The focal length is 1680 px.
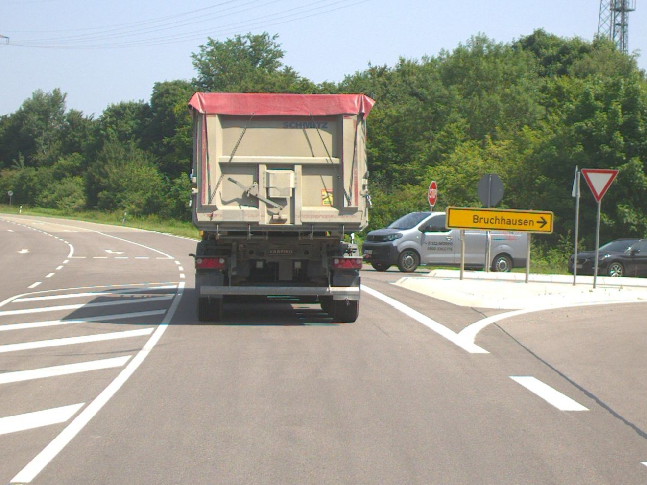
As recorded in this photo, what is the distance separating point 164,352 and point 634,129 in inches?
1975

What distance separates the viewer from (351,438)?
11850mm

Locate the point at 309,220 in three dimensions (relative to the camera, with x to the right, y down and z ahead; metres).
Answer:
(-0.20, -0.30, 23.62)

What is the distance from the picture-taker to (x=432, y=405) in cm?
1409

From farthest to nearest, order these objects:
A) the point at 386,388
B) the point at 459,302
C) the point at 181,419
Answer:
the point at 459,302 > the point at 386,388 > the point at 181,419

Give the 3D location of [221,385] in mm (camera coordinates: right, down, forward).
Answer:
(-948, 1317, 15579)

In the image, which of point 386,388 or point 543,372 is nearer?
point 386,388

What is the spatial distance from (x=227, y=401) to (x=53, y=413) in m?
1.63

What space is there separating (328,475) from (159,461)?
3.81 feet

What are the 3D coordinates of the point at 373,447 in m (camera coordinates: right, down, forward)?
(0.34, 1.37, 11.27)

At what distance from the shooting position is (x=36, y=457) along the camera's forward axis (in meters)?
10.6

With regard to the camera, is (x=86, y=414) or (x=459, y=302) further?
(x=459, y=302)

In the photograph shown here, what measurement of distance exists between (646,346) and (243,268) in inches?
237

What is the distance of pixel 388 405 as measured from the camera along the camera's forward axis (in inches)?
550

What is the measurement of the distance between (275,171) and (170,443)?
1271 centimetres

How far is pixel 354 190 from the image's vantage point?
23.8 metres

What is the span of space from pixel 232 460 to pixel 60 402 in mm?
3723

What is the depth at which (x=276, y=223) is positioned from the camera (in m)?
23.6

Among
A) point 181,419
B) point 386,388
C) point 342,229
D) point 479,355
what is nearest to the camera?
point 181,419

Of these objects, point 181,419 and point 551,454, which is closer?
point 551,454

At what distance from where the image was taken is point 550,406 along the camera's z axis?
14.0 m

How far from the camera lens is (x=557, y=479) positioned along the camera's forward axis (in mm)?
10045

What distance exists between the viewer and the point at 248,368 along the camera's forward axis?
17.4 metres
